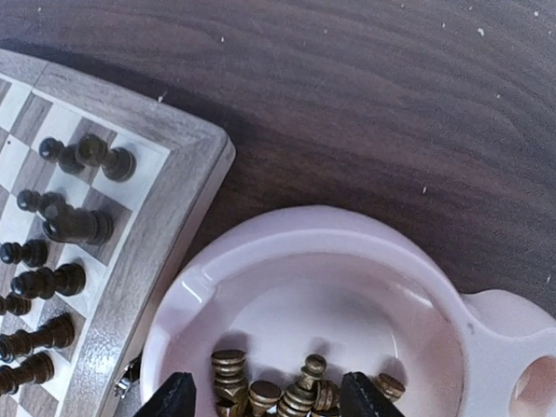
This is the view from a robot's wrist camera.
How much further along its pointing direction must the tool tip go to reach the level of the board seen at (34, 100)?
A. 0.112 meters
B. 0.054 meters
A
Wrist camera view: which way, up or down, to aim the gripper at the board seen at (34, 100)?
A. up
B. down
A
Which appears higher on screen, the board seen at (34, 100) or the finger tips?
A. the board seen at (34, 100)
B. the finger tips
A
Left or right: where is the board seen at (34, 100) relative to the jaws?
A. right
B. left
B
